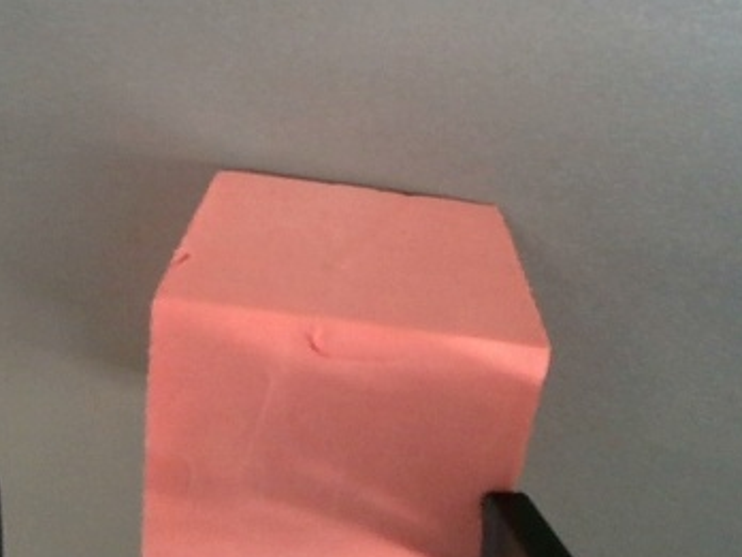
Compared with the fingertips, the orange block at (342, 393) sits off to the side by 1.8cm right.
